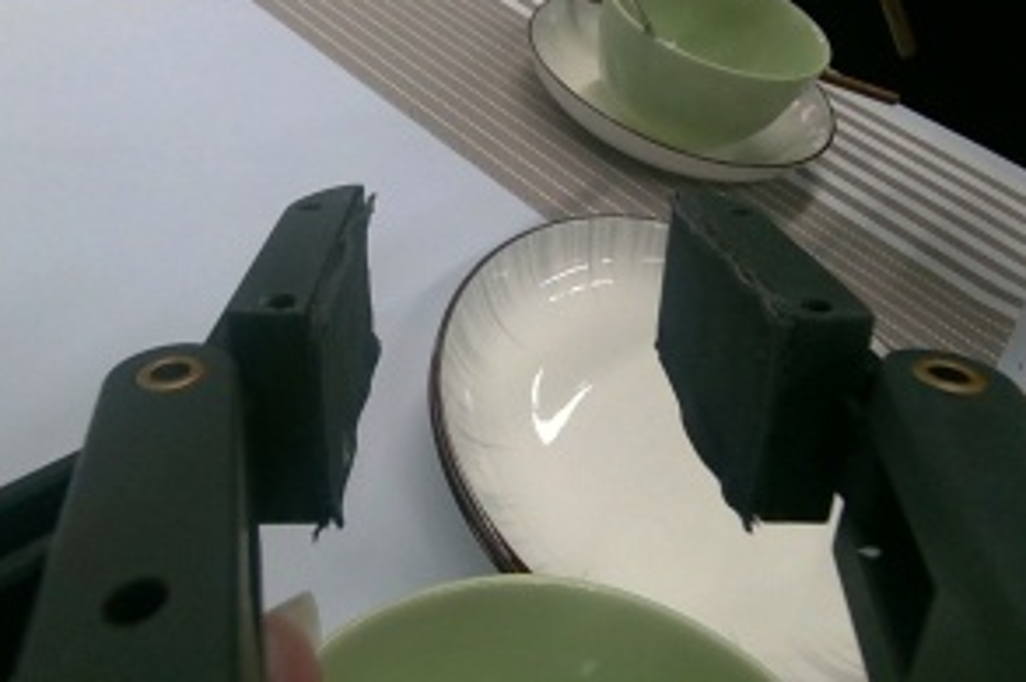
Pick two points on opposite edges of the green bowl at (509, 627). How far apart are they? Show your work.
Physical span ≈ 6.6 cm
Opposite edges: (344, 627), (702, 627)
Apparent span = 702 − 344 = 358 px
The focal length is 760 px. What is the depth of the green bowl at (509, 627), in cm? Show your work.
Depth = focal length × physical span ÷ apparent span = 760 × 6.6 ÷ 358 = 14.0 cm
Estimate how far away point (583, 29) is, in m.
0.46
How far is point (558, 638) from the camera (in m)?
0.14
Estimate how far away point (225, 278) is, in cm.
29.3
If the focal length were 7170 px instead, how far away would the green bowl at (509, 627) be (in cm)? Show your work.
Depth = focal length × physical span ÷ apparent span = 7170 × 6.6 ÷ 358 = 132.2 cm
